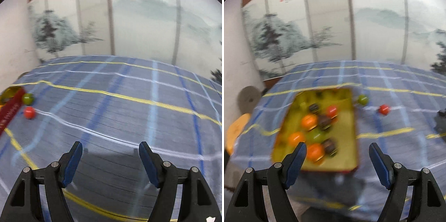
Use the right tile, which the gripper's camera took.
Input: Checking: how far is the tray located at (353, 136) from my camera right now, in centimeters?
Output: 25.1 cm, roughly.
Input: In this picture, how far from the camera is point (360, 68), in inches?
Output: It's roughly 21.0 in from the lens.
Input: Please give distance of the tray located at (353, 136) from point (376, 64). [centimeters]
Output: Just about 52.8 cm.
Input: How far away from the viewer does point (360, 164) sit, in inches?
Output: That's 7.8 in.
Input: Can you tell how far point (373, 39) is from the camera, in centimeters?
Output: About 74.6 cm.
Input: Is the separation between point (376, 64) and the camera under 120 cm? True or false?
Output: True.
